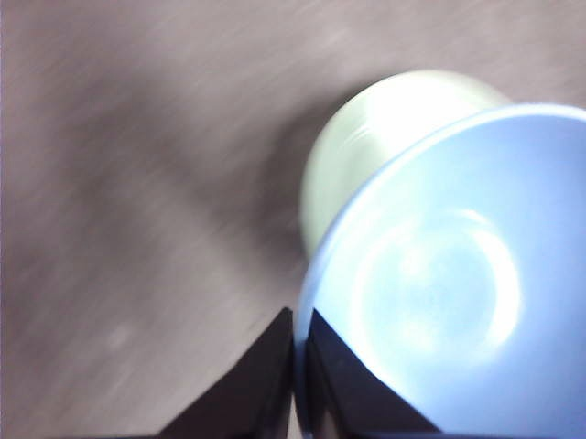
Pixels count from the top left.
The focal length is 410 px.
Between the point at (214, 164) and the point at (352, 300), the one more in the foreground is the point at (352, 300).
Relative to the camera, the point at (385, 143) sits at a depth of 31.2 cm.
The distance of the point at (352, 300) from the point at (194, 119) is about 18.7 cm.
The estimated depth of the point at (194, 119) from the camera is 27.9 cm.
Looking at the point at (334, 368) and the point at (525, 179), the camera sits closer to the point at (334, 368).
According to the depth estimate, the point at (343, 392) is 7.7 cm from the camera.
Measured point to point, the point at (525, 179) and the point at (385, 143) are 17.9 cm apart.
